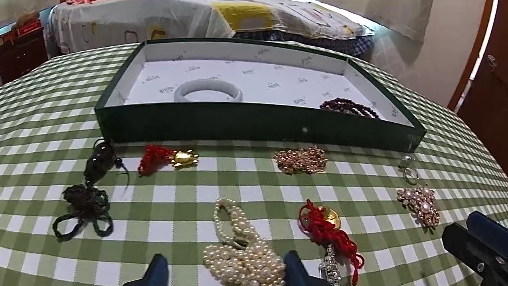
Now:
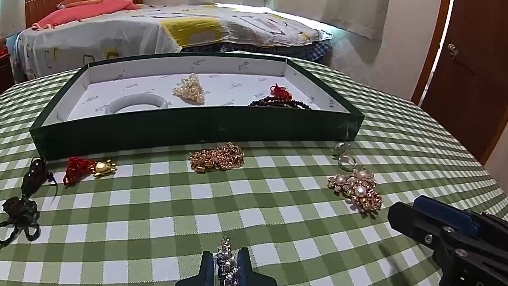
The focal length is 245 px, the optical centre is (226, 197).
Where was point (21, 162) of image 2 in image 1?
[77, 142]
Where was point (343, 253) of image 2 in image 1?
[411, 265]
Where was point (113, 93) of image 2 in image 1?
[175, 74]
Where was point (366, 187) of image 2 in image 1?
[430, 203]
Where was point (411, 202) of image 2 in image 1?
[461, 221]
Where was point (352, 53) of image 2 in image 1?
[393, 51]
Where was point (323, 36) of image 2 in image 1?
[365, 32]
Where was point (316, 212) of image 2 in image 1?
[390, 223]
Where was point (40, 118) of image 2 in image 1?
[102, 96]
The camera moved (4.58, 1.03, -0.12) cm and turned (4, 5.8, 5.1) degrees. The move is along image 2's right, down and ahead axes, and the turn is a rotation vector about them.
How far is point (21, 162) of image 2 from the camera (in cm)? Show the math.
Match in image 1: (77, 142)
Lens distortion: too large to triangulate
Depth by eye ≈ 17.5 cm
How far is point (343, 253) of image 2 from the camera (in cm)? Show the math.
Match in image 1: (411, 265)
Lens distortion: too large to triangulate
Depth by eye ≈ 14.3 cm
